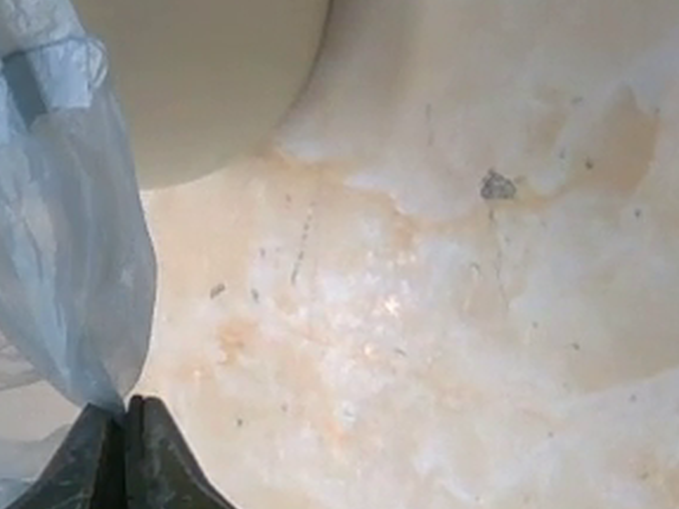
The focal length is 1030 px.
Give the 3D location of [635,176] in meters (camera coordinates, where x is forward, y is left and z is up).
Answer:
(0.218, -0.057, 0.015)

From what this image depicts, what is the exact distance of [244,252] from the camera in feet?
0.904

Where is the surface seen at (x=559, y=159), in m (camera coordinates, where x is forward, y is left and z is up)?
(0.226, -0.044, 0.020)

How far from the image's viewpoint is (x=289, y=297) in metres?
0.268

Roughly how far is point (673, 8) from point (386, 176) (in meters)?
0.071

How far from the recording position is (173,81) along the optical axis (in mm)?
216

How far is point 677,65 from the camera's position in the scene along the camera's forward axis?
212 mm

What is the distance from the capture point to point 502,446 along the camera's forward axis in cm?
23.8

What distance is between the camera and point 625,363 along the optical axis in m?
0.222

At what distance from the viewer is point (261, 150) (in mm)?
269

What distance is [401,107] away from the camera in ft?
0.807

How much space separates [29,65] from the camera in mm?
136

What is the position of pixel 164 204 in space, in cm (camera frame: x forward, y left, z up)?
(29.1, 5.1, 1.4)
